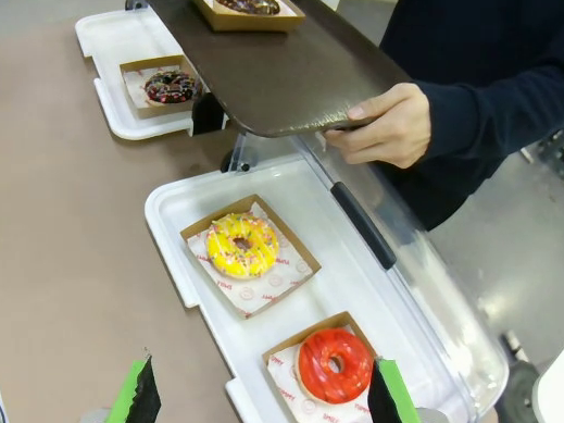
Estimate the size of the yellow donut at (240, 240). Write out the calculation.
Actual span ≈ 9.6 cm
Edges: (207, 246), (278, 246)
Span in pixels = 278 - 207 = 71 px
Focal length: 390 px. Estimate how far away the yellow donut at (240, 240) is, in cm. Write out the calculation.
Distance from the camera = focal length * actual span / span in pixels = 390 * 9.6 / 71 = 52.7 cm
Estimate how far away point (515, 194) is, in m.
2.220
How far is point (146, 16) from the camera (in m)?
0.780
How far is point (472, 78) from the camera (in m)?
0.488
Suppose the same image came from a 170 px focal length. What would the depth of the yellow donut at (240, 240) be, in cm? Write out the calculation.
Distance from the camera = focal length * actual span / span in pixels = 170 * 9.6 / 71 = 23.0 cm
